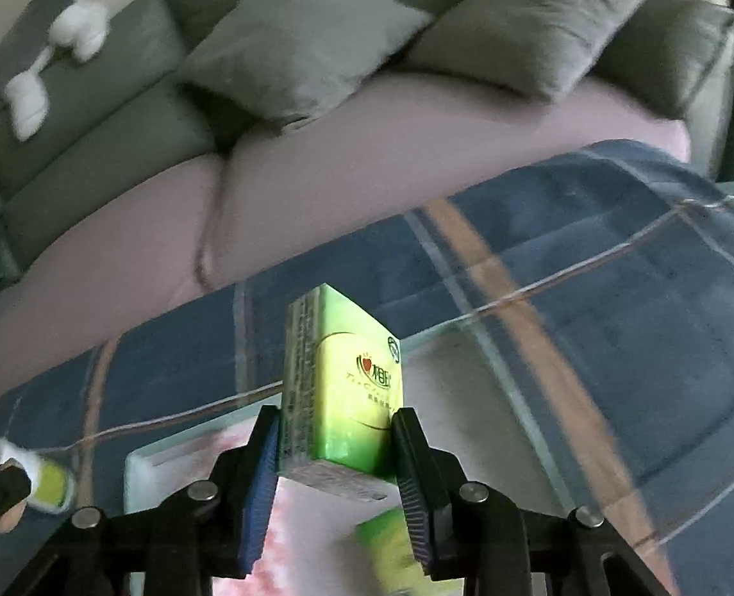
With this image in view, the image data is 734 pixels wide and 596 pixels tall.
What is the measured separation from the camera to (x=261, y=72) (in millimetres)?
646

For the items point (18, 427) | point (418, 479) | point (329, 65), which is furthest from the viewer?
point (329, 65)

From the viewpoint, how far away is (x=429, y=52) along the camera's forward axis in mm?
641

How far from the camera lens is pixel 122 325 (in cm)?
48.5

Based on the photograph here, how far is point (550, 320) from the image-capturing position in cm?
28.0

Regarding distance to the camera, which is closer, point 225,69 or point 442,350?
point 442,350

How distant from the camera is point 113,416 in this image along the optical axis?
34.8 centimetres

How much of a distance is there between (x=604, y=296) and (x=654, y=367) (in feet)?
0.240

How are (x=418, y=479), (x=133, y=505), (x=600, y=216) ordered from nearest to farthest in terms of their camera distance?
(x=418, y=479), (x=133, y=505), (x=600, y=216)

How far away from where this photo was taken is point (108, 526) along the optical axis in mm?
59

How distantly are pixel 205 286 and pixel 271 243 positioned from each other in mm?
120

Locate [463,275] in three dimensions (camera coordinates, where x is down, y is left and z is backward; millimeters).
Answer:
(-20, -84, -339)

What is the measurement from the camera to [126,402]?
35.6 cm

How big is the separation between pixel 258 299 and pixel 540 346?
27.7 centimetres

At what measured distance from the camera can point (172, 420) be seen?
0.327m

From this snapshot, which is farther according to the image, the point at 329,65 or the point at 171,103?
the point at 171,103

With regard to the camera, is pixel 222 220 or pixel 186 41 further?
pixel 186 41

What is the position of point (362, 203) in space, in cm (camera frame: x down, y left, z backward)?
(-11.4, 0.4, -47.0)

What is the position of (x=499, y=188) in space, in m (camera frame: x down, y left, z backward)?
(-0.120, -0.146, -0.403)

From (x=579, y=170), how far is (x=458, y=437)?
1.034ft

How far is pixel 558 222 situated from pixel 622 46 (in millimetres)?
440

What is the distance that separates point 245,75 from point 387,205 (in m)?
0.467

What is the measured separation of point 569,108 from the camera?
0.474 m
